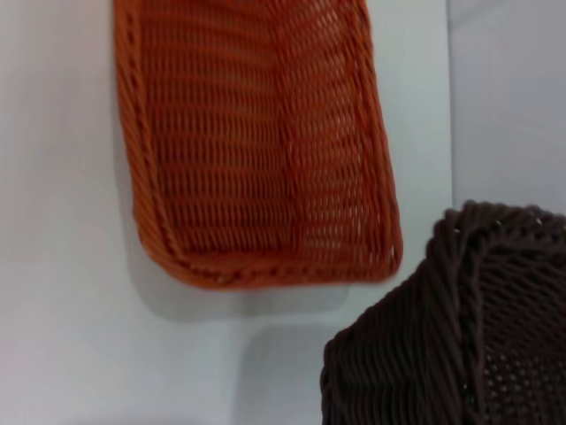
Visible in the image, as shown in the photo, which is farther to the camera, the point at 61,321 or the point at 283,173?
the point at 283,173

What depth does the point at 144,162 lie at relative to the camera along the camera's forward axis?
29.5cm

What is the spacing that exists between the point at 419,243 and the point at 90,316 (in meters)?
0.332

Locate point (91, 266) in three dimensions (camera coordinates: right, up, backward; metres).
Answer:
(-0.125, -0.033, -0.340)

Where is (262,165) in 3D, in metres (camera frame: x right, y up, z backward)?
(-0.022, 0.040, -0.435)

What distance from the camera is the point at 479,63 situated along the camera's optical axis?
0.634m

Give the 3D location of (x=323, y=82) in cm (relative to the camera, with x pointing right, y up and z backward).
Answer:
(2.9, 11.1, -45.5)

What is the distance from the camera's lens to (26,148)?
0.333 m

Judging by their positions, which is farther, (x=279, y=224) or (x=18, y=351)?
(x=279, y=224)

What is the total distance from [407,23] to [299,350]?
0.394 metres

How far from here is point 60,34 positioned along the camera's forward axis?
36.1cm

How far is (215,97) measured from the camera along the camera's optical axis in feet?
1.380

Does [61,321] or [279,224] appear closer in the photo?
[61,321]

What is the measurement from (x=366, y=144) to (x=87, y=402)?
0.270m

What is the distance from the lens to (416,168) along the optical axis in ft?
1.854

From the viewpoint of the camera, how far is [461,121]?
647mm

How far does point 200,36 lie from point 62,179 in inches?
6.36

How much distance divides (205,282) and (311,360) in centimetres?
18.0

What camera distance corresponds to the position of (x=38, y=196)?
0.330 m

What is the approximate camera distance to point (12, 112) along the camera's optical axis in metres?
0.332
